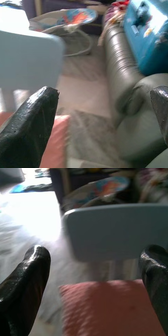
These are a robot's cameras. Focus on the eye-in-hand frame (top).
Question: I need to know which of pixel (x=140, y=56) and pixel (x=135, y=21) is farther from the camera.
Answer: Pixel (x=135, y=21) is farther.

Question: How far back from the lens is pixel (x=43, y=73) (mm)?
Answer: Depth: 473 mm.

Question: Check which of pixel (x=163, y=123) and pixel (x=12, y=78) is farther from the camera.
Answer: Pixel (x=12, y=78) lies farther out.

Question: What depth would a depth sensor at the camera report for pixel (x=58, y=43) (mm)?
Answer: 428 mm from the camera.

